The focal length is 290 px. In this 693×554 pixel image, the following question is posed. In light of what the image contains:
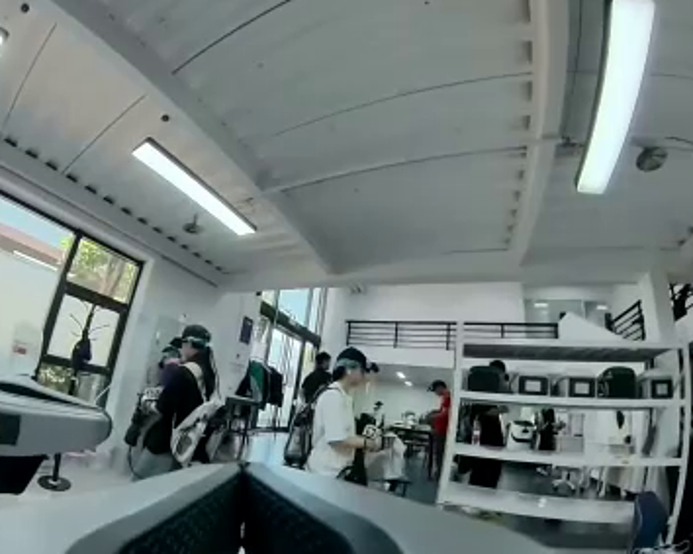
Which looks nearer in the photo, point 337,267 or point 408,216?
point 408,216

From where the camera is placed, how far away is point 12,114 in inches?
49.53

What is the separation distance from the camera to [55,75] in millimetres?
1165

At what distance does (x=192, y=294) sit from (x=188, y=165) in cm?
210.8

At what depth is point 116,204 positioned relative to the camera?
102.81 inches

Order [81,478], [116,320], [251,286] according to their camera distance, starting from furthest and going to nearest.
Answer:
[251,286] → [116,320] → [81,478]

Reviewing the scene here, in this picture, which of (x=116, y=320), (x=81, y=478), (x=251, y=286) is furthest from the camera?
(x=251, y=286)

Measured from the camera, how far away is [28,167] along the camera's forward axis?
1682 millimetres

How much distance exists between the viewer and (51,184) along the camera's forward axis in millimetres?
1915

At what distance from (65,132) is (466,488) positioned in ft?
14.52

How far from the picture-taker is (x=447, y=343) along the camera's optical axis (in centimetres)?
513.7

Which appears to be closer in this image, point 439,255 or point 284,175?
point 284,175

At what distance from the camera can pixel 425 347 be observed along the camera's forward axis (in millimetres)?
5196

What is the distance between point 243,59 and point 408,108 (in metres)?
0.99

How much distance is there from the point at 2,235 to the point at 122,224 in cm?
131.7

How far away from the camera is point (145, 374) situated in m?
2.87

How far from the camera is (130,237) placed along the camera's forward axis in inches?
111.47

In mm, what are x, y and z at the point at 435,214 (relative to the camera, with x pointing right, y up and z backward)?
(796, 554, -2733)

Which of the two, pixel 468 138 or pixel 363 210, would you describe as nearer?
pixel 468 138

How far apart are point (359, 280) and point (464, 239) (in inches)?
48.22

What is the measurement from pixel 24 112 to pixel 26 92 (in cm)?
24.9

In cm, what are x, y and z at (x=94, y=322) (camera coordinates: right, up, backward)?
(-280.7, -44.7, -251.2)

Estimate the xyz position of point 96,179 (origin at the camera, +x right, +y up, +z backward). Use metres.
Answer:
(-2.340, 1.083, -2.190)
